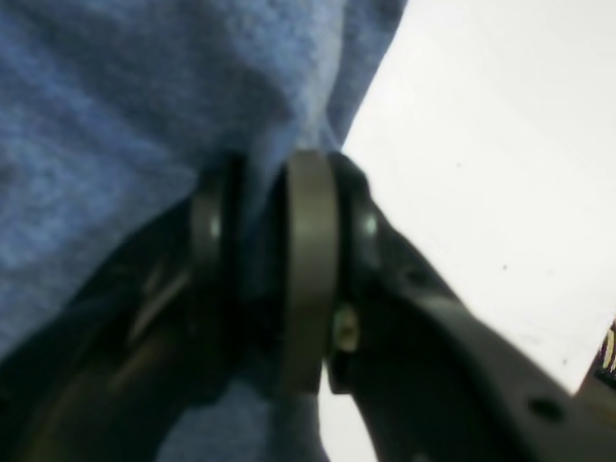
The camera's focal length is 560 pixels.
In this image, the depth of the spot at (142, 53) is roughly 10.5 centimeters.
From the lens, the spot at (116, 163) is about 10.8 centimeters away.
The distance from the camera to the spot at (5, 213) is 10.5 centimeters.
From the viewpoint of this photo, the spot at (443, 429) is 7.2 centimeters away.
